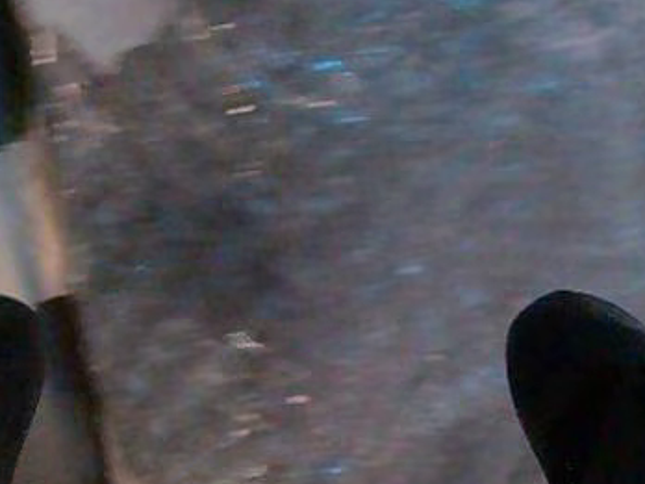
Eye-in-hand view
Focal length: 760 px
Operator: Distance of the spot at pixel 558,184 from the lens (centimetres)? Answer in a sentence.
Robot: The camera is separated from the spot at pixel 558,184 by 14.1 centimetres.
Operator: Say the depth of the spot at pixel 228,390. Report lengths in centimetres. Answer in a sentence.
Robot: The spot at pixel 228,390 has a depth from the camera of 13.4 centimetres.
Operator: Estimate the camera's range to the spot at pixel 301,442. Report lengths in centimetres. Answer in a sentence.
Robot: From where the picture was taken, the spot at pixel 301,442 is about 14.1 centimetres away.
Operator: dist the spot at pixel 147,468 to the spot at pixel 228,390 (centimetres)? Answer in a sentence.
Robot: The spot at pixel 147,468 and the spot at pixel 228,390 are 3.4 centimetres apart.
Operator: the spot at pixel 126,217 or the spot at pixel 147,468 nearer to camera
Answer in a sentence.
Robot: Looking at the spot at pixel 126,217 and the spot at pixel 147,468, what sits nearer the lens is the spot at pixel 126,217.
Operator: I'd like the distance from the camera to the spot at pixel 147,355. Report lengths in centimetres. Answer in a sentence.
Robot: Relative to the camera, the spot at pixel 147,355 sits at a depth of 13.6 centimetres.
